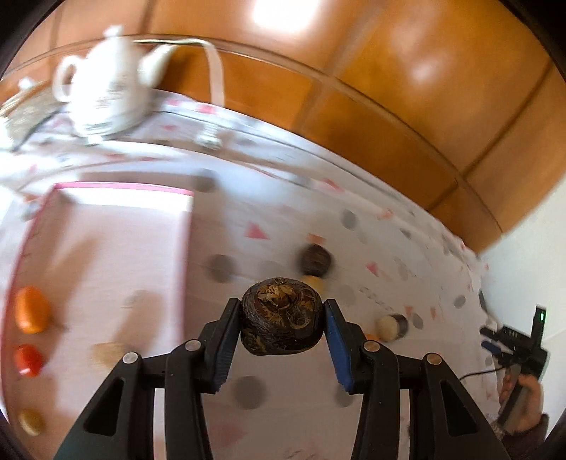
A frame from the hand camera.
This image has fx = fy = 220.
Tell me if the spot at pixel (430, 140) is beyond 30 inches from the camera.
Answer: No
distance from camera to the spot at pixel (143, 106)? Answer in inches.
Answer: Approximately 10.0 inches
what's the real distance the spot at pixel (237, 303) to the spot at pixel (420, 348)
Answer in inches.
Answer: Approximately 12.1 inches
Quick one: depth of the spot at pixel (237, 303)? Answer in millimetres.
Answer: Approximately 109 millimetres
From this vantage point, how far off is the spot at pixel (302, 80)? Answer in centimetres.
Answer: Approximately 29.0 centimetres
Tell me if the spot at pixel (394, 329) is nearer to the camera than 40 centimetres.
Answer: Yes
